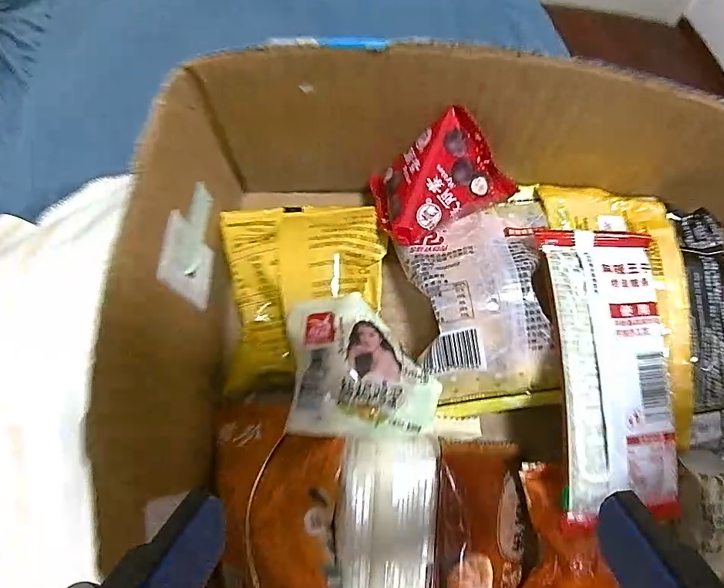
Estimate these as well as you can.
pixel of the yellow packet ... <296, 280>
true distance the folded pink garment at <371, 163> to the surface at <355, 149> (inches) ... Not in the image.
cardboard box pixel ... <158, 327>
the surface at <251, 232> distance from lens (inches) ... 8.4
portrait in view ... Yes.
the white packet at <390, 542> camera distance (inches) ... 6.7
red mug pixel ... Can't see any red mug.
